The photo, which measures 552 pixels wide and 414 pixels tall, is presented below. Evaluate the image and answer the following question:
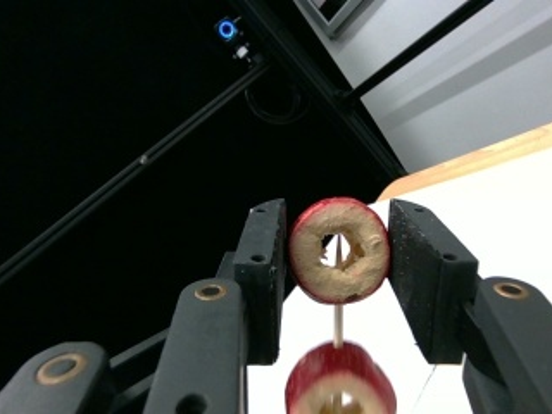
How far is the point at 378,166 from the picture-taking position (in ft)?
4.94

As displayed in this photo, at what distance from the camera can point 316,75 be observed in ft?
4.64

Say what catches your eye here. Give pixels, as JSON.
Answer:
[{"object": "top fruit ring", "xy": [338, 250]}]

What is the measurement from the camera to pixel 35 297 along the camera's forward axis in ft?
3.52

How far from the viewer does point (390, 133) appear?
1733 millimetres

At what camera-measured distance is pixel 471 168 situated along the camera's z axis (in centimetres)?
46.4

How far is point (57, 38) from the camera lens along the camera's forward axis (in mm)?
1162

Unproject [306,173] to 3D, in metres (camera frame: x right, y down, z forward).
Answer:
(0.120, -0.131, 1.454)

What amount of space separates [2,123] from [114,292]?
1.829ft

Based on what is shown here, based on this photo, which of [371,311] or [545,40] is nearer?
[371,311]

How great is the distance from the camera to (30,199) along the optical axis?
108.6 cm

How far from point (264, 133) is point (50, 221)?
73.6cm

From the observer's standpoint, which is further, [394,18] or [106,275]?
[394,18]

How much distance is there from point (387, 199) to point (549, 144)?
250mm

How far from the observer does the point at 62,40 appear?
1.17 metres

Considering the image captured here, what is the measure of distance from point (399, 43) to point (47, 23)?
1195 millimetres

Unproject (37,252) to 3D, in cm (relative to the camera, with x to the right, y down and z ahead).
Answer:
(-64.5, 12.4, 106.3)

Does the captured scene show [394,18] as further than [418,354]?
Yes
